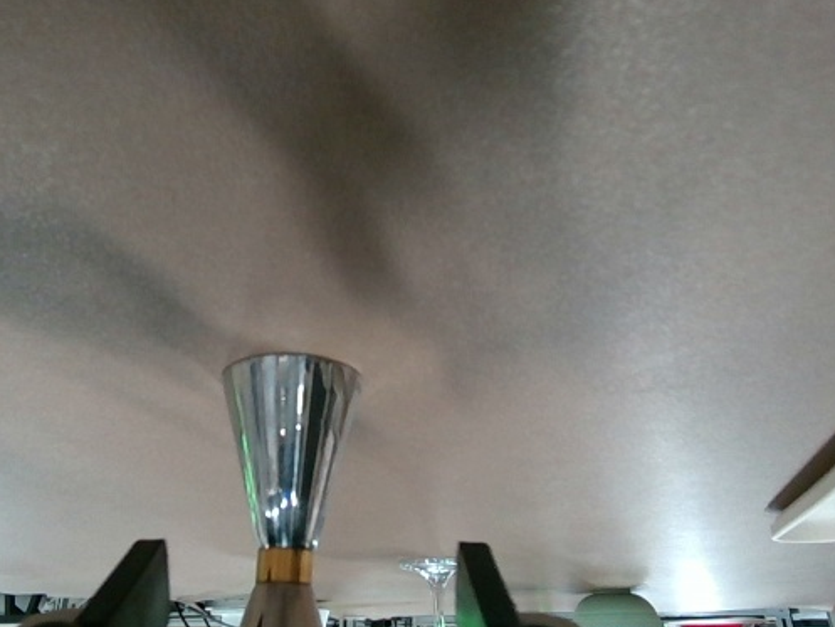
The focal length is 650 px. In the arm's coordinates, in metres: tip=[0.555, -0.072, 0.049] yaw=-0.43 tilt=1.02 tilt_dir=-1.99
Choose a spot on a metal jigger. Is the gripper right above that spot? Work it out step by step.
Metal jigger: at (288, 399)
Where the gripper would land: (310, 590)
Gap right in the picture ≈ -0.004 m
Gap up in the picture ≈ 0.019 m
Picture right, in the arm's axes = (cos(yaw), sin(yaw)) = (cos(-0.43), sin(-0.43)) = (0.909, -0.417)
Picture up, in the arm's axes = (-sin(yaw), cos(yaw)) = (0.417, 0.909)
Move = gap right × picture right + gap up × picture up = -0.004 × (0.909, -0.417) + 0.019 × (0.417, 0.909) = (0.004, 0.019) m
Goal = tip + move = (0.555, -0.072) + (0.004, 0.019) = (0.559, -0.053) m
Distance to move = √(0.004² + 0.019²) = 0.019 m
Lined up (within 0.02 m)? 0.019 < 0.02, so yes
